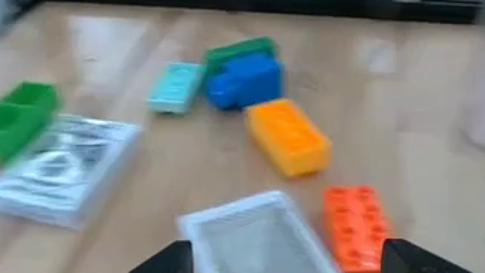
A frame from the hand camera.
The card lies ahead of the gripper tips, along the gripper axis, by 4.8 inches.
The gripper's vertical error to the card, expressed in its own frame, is 3.1 inches down.
